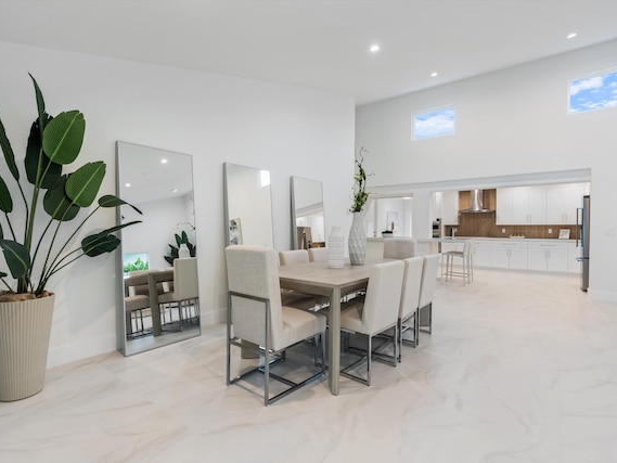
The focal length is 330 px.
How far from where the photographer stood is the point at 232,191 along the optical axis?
4.20 meters

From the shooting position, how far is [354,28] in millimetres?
3645

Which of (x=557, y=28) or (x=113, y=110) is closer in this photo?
(x=113, y=110)

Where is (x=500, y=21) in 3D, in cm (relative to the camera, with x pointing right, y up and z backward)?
(233, 255, -404)

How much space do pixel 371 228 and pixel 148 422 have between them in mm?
8034

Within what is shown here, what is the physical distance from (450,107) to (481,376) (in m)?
5.79

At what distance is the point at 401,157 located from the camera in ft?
24.8

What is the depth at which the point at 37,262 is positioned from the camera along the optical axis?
2.82 metres

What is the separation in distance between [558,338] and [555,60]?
483 centimetres

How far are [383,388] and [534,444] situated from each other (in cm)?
94

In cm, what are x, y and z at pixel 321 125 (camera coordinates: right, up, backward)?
(22, 179, -558)

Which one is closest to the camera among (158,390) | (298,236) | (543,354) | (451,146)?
(158,390)

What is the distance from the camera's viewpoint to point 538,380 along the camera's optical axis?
2637 millimetres

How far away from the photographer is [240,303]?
245 centimetres

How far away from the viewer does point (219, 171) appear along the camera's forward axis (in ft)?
13.6

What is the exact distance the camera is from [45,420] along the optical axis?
210 cm

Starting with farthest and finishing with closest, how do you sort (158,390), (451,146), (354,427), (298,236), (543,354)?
(451,146), (298,236), (543,354), (158,390), (354,427)

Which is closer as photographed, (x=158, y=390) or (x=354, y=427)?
(x=354, y=427)

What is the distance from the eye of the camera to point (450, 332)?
3.81 m

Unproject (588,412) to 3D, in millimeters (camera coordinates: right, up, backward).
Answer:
(1826, -1183, -2178)

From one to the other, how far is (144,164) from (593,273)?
678 centimetres

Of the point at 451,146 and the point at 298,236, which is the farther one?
the point at 451,146

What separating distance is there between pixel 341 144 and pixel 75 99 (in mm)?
3990
